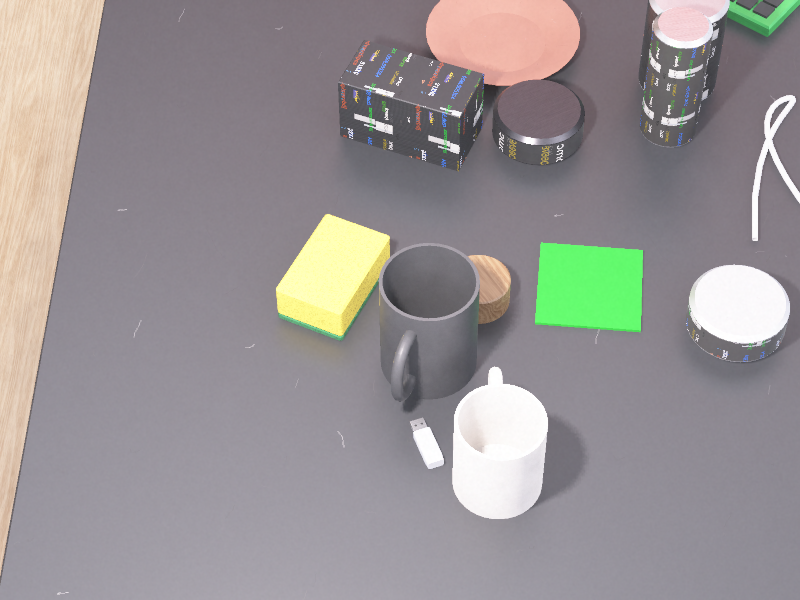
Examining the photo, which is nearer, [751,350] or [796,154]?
[751,350]

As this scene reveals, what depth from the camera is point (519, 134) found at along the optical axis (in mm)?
1684

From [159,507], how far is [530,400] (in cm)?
31.0

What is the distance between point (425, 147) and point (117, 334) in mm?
335

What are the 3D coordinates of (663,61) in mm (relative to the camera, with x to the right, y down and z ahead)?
(234, -212, 1637)

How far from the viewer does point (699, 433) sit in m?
1.517

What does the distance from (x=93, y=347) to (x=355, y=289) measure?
23.0 cm

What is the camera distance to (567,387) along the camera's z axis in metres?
1.548

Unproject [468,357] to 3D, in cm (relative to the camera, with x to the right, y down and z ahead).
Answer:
(5.7, 4.8, 152.2)

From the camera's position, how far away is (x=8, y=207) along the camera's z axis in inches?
109.12

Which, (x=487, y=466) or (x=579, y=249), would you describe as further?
(x=579, y=249)

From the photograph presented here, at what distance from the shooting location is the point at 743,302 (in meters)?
1.559

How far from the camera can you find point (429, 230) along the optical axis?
1658mm

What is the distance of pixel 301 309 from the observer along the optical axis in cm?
157.0

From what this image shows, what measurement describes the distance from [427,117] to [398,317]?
0.873 ft

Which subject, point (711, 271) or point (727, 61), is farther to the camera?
point (727, 61)

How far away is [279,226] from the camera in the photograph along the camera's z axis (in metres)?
1.662
